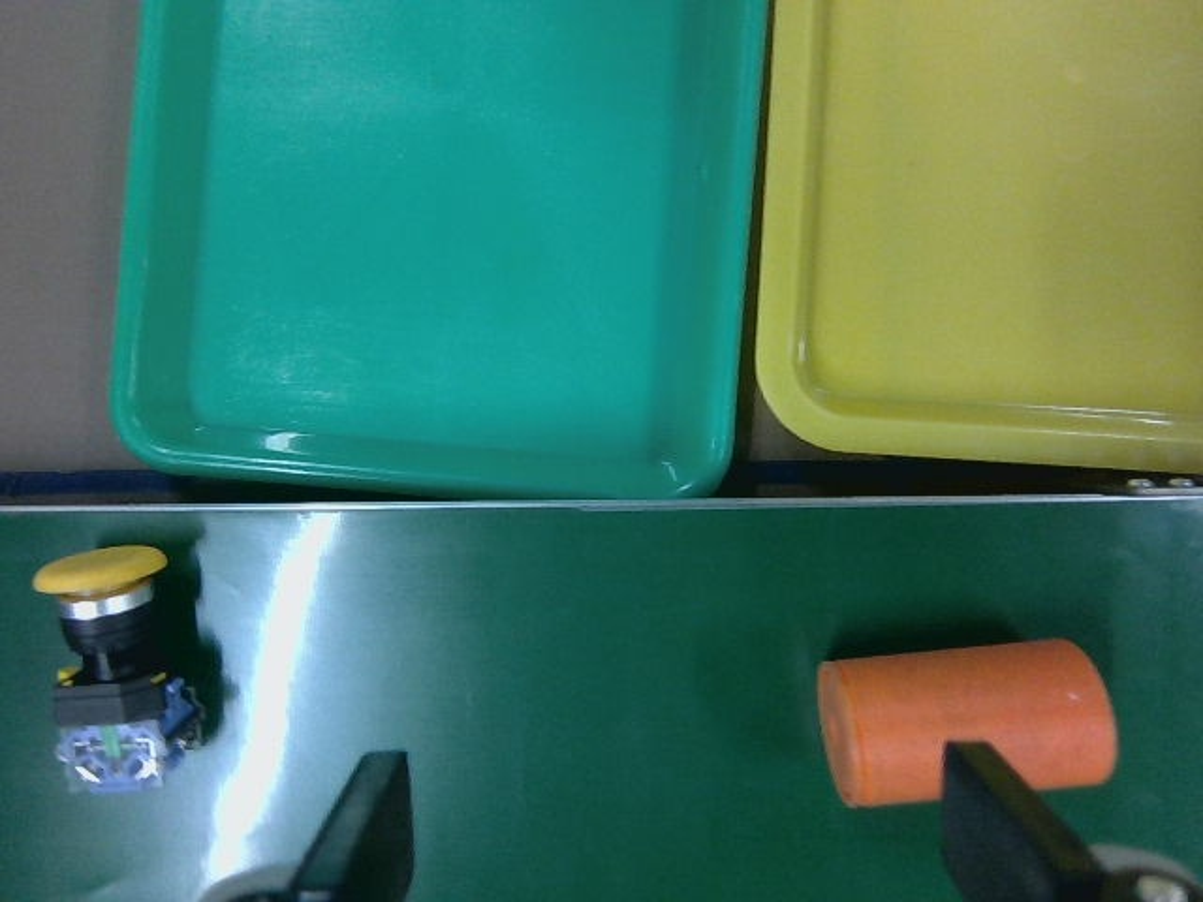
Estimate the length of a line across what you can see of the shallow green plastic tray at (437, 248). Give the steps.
True size ≈ 24.8 cm
Opposite edges: (125, 238), (745, 249)
Size in pixels = √((745 - 125)² + (249 - 238)²) = 620 px
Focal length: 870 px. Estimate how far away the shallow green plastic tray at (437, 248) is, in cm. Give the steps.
Distance = focal length × true size / size in pixels = 870 × 24.8 / 620 = 34.8 cm
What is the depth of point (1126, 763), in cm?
30.0
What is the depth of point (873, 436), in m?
0.341
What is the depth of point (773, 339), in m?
0.342
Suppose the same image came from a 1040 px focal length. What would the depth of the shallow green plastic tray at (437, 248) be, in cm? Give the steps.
Distance = focal length × true size / size in pixels = 1040 × 24.8 / 620 = 41.6 cm
